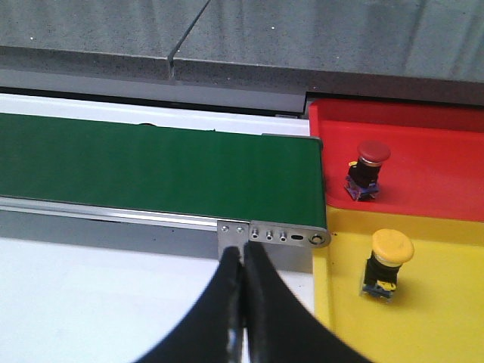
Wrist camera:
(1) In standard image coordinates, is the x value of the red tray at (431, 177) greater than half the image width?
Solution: yes
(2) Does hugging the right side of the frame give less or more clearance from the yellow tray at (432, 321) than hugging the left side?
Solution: less
